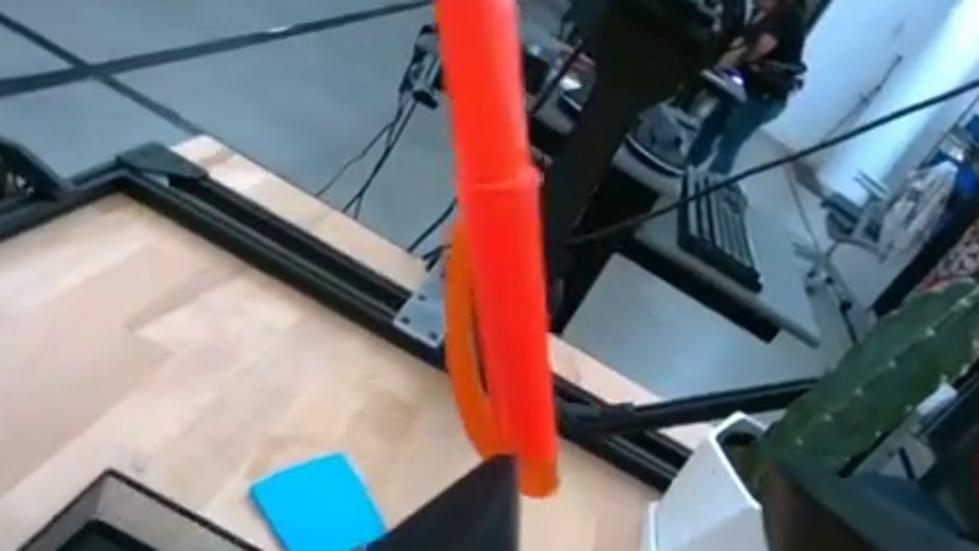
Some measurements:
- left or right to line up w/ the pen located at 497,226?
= left
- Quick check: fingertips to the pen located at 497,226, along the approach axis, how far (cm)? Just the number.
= 0.9
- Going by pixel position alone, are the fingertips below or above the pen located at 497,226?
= below
